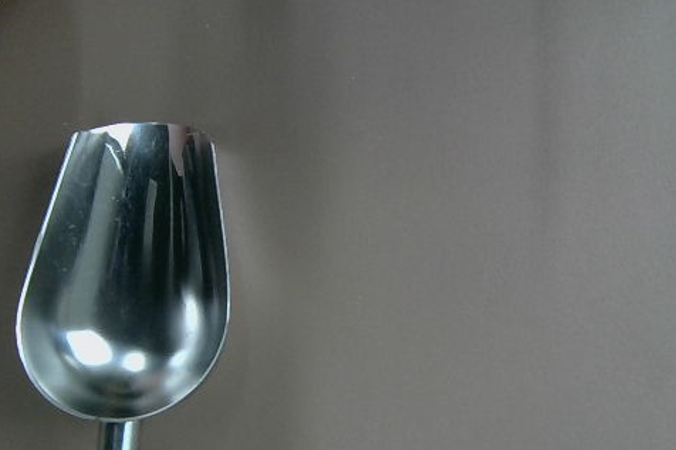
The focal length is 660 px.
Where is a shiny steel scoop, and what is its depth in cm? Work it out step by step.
Position in the image: (125, 286)
Edge pixels: (15, 331), (196, 387)
Size in pixels = √((196 − 15)² + (387 − 331)²) = 189 px
Actual size ≈ 8.5 cm
Distance = focal length × actual size / size in pixels = 660 × 8.5 / 189 = 29.7 cm
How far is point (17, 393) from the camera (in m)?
0.345
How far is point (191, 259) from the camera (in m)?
0.325
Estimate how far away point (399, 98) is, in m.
0.342
